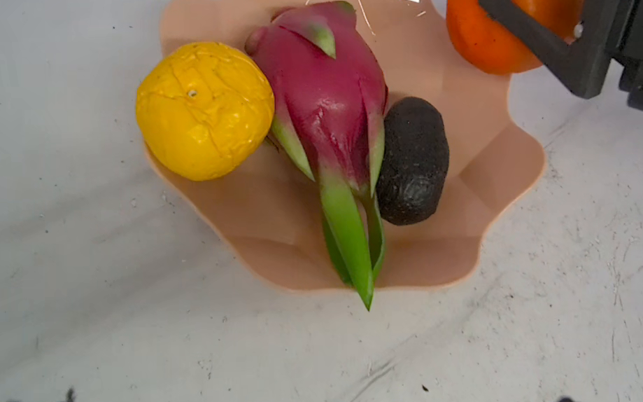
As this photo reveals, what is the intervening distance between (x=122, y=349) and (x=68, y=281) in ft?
0.169

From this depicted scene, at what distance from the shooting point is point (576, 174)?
380mm

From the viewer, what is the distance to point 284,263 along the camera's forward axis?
25.7 centimetres

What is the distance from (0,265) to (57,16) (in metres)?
0.187

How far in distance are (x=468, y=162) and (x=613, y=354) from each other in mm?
153

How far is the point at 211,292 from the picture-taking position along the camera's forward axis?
0.975ft

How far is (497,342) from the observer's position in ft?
1.030

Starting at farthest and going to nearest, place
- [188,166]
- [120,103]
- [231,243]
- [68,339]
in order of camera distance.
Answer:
[120,103]
[68,339]
[231,243]
[188,166]

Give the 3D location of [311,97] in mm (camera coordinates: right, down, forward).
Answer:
(-6, -55, 265)

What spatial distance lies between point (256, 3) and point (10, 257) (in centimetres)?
22.2

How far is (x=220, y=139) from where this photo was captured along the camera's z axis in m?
0.228

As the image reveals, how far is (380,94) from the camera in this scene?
0.926 feet

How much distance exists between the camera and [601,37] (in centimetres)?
19.3

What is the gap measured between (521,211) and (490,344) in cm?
10.0

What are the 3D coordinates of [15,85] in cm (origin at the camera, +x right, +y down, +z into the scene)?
(-21.7, -7.7, 33.2)

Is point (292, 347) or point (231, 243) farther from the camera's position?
point (292, 347)

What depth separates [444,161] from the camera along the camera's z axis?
0.960ft

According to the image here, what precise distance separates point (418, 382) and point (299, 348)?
7.5 cm

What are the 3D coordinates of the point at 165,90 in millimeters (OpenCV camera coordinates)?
(-75, -50, 225)

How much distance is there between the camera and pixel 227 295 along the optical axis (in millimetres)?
298

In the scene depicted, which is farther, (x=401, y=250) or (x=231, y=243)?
(x=401, y=250)

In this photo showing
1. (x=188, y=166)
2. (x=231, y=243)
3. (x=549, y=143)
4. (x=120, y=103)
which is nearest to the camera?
(x=188, y=166)

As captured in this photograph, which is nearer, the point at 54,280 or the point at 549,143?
the point at 54,280
